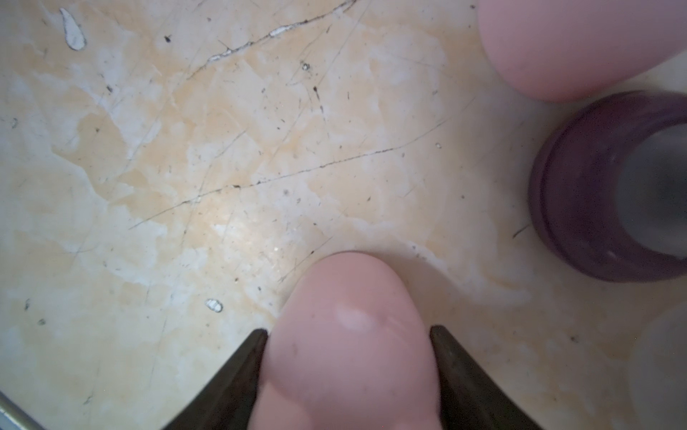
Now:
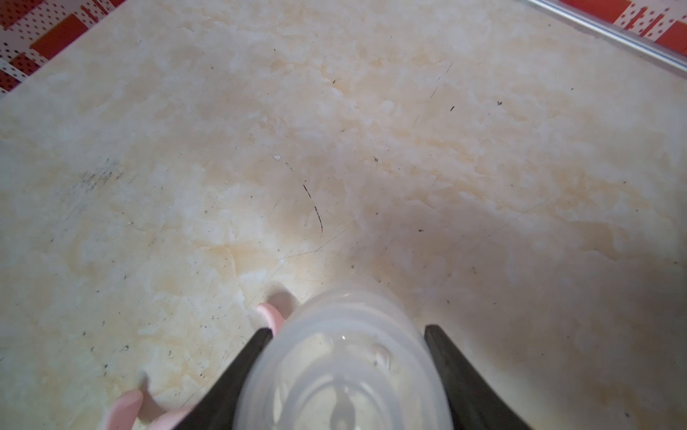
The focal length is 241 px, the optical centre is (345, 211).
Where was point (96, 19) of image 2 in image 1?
out of view
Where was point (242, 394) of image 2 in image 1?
moved
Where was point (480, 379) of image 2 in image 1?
on the gripper
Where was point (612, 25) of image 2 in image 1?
out of view
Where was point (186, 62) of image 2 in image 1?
out of view
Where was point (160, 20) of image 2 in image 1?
out of view
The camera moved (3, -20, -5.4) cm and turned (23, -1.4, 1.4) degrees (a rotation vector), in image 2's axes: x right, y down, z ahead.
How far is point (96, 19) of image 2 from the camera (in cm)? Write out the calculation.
Same point in image 1: out of view, so can't triangulate
Estimated depth ~ 34.7 cm
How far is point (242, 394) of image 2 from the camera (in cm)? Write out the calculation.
Same point in image 1: it moved, so can't triangulate
Estimated depth ~ 6.8 cm
